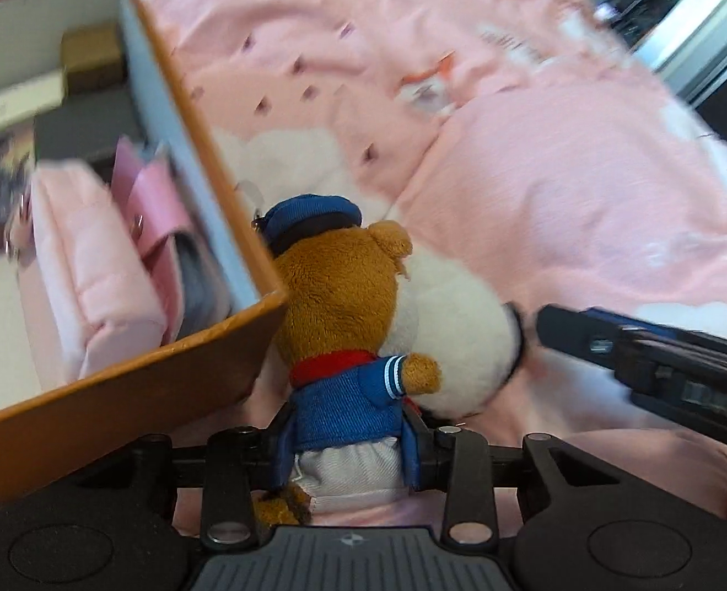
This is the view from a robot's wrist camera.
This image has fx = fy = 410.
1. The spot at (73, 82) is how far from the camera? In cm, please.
20.4 cm.
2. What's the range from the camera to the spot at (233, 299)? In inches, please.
The camera is 5.8 in from the spot at (233, 299).
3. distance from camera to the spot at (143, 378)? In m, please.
Its depth is about 0.106 m.
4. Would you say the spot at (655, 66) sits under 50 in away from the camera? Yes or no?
no
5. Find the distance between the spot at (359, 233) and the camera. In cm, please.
Roughly 15.2 cm from the viewpoint.
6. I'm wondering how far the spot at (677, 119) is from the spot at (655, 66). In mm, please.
Just about 2755 mm.
